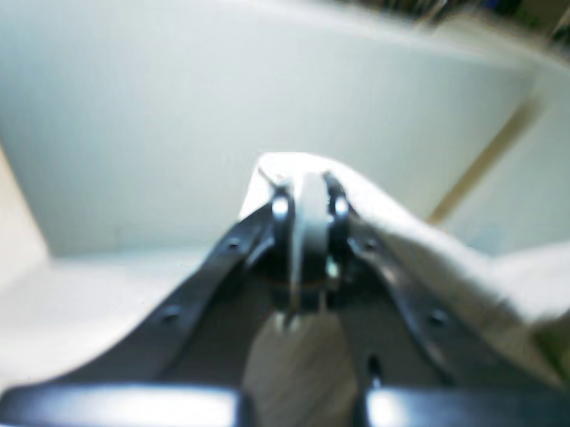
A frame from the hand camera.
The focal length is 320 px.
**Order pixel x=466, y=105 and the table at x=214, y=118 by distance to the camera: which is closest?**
The table at x=214, y=118

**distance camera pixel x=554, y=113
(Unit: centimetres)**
~66.8 centimetres

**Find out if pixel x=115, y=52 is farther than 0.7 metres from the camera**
Nope

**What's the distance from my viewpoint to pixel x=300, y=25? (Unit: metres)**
~0.366 metres

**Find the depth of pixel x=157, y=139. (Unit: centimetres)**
~42.3 centimetres

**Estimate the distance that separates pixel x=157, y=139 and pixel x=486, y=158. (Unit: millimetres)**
~735 millimetres

